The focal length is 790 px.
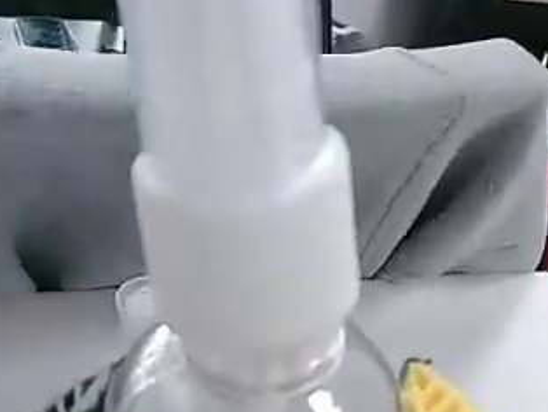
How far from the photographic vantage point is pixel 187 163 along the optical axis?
91 millimetres

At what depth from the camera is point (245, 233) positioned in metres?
0.092

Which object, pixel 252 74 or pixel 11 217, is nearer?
pixel 252 74

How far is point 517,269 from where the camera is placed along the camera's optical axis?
1.797 ft

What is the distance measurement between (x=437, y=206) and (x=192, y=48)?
1.412ft

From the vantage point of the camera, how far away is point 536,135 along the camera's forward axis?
0.474 meters

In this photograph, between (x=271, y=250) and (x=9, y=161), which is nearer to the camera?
(x=271, y=250)

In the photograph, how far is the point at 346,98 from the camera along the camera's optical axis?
416 mm

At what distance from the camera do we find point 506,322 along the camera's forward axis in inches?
19.68

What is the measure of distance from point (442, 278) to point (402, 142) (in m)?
0.136

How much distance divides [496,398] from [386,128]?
0.158 metres

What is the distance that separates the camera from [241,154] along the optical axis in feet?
0.293

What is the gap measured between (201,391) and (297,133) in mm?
37

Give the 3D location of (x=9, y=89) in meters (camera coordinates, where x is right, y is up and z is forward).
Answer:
(-0.123, 0.054, 0.362)

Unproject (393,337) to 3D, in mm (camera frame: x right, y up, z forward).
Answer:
(71, -79, 474)

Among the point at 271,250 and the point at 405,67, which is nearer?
the point at 271,250

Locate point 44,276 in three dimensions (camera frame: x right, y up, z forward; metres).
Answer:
(-0.134, -0.041, 0.452)

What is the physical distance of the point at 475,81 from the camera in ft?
1.460

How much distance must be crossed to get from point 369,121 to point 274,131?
33.9 cm

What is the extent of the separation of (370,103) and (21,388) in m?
0.237

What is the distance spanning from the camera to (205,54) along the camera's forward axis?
0.281ft
